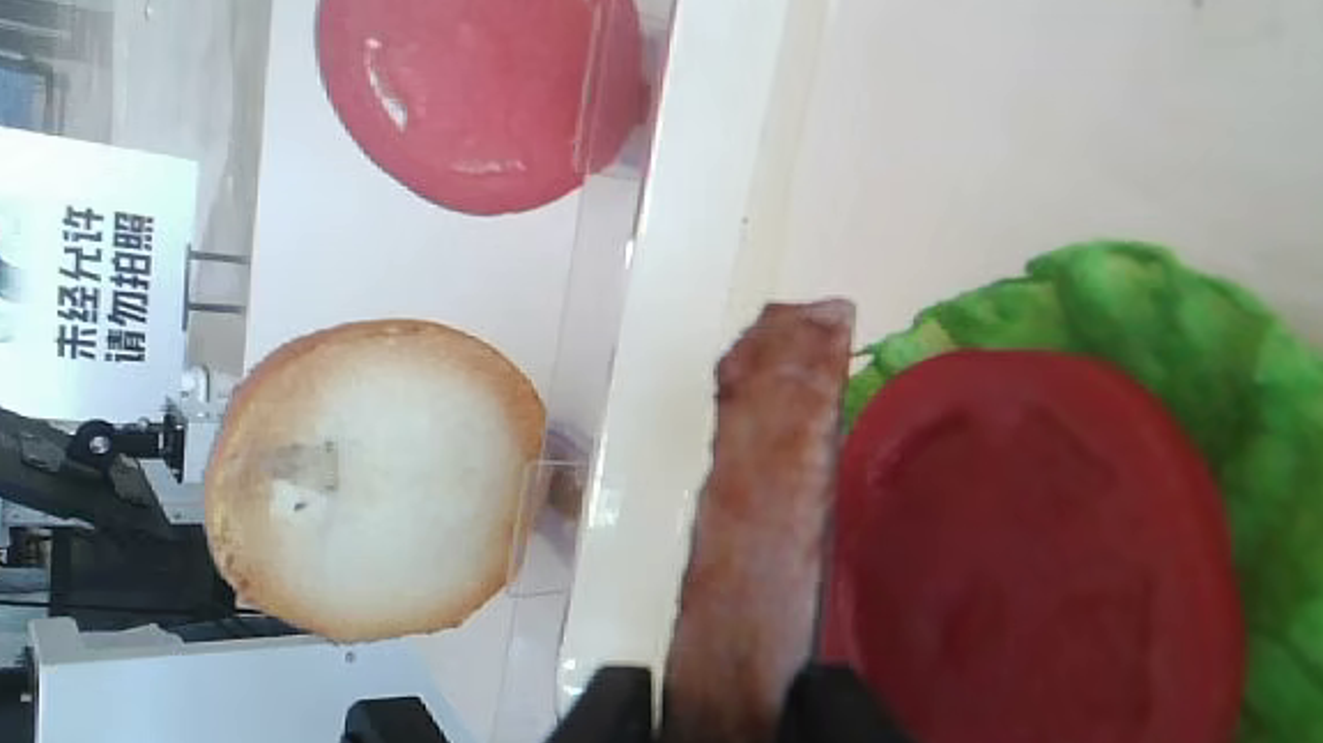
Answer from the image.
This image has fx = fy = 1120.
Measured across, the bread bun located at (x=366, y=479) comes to 8.4 centimeters.
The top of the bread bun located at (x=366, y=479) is 9.3 centimeters above the table.
